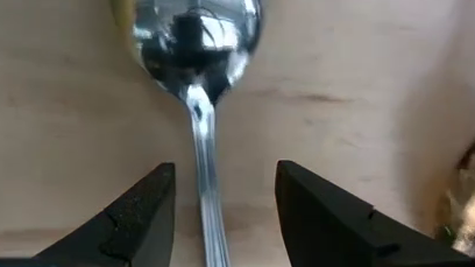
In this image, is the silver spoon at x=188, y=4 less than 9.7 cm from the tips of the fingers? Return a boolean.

True

